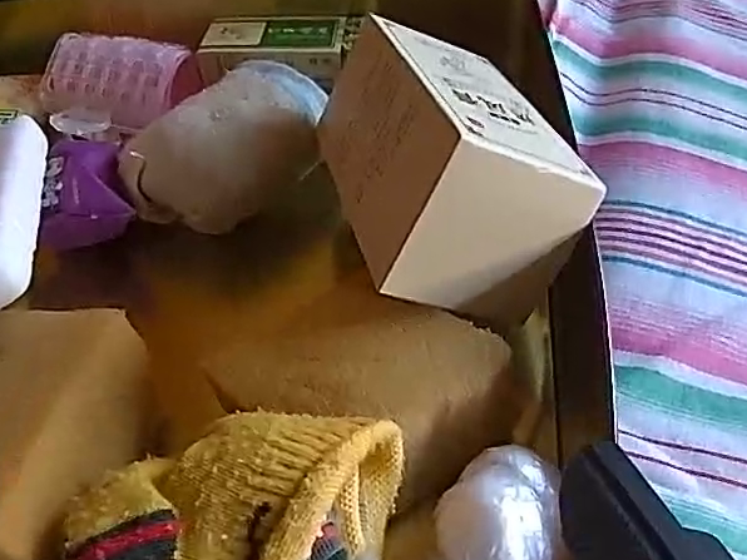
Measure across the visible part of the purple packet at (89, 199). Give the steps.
Actual span: about 3.9 cm
Edge pixels: (86, 245), (93, 140)
Span in pixels = sqrt((93 - 86)^2 + (245 - 140)^2) = 105 px
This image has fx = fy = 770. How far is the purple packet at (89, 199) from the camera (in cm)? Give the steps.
Distance from the camera = focal length * actual span / span in pixels = 770 * 3.9 / 105 = 28.6 cm
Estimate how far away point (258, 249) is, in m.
0.285
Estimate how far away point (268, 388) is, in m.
0.195
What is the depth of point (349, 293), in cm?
21.6
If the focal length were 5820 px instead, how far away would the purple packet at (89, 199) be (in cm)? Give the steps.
Distance from the camera = focal length * actual span / span in pixels = 5820 * 3.9 / 105 = 216.2 cm
